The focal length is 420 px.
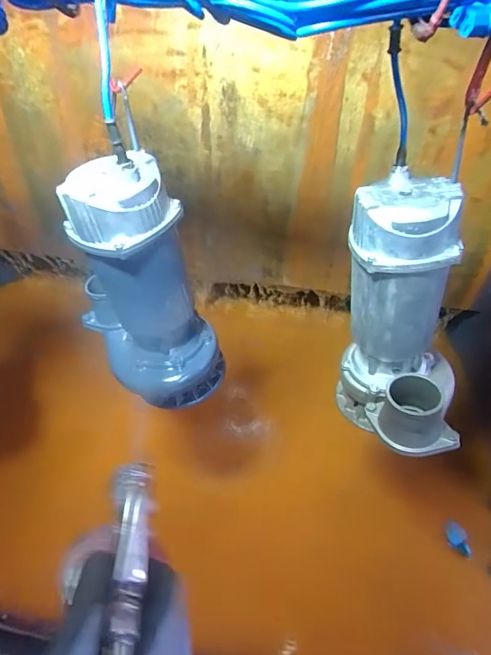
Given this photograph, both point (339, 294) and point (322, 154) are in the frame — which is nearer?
point (322, 154)

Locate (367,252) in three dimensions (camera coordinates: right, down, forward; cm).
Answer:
(15.3, -9.4, 52.9)

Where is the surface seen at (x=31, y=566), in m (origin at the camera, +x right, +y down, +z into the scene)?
(-0.513, 0.572, 1.009)

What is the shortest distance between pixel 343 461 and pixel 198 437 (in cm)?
45.8

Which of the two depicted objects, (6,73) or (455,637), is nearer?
(455,637)

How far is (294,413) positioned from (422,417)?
0.901 meters

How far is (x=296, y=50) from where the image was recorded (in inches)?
42.36

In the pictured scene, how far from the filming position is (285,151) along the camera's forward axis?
121.9cm

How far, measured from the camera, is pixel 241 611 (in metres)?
1.010

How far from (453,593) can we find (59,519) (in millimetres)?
983

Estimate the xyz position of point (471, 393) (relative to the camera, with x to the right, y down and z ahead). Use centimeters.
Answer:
(73.5, 21.6, 137.1)

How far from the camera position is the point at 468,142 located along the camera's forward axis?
1.156 meters

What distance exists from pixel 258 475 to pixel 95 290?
31.49 inches

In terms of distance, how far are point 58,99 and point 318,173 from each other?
2.627 ft

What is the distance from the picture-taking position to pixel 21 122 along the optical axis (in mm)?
1310

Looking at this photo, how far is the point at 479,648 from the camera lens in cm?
88.4

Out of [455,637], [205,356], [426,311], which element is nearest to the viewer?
[426,311]

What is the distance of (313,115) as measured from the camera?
115.5 cm

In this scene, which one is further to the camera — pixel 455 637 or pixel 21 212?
pixel 21 212

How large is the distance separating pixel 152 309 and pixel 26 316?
133.3cm

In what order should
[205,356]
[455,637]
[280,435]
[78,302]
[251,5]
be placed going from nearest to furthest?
[251,5] → [205,356] → [455,637] → [280,435] → [78,302]

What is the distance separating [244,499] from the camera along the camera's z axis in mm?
1206

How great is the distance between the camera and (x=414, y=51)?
1003 mm
